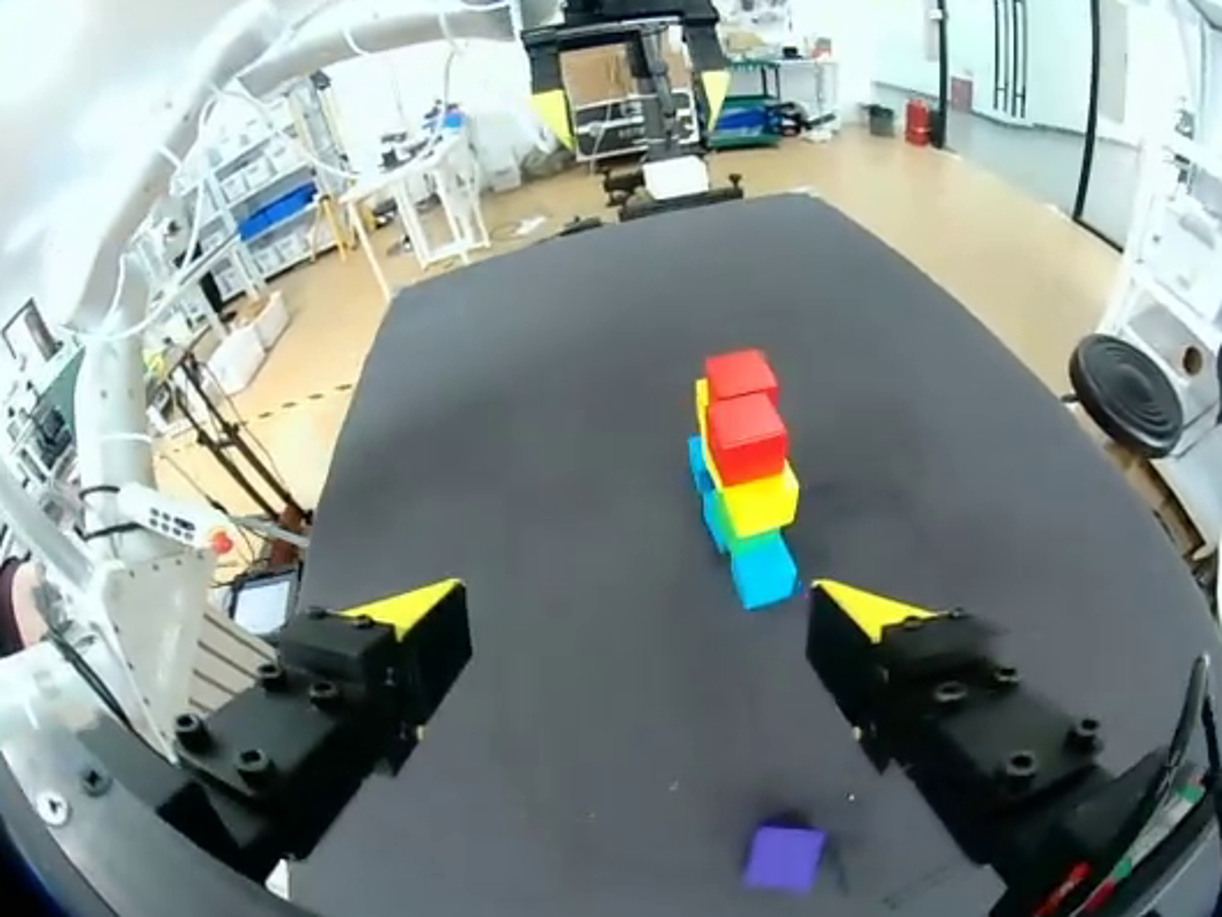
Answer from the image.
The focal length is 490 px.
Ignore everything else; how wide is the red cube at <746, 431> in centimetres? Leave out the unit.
3.5
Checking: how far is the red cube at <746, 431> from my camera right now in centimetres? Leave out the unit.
21.3
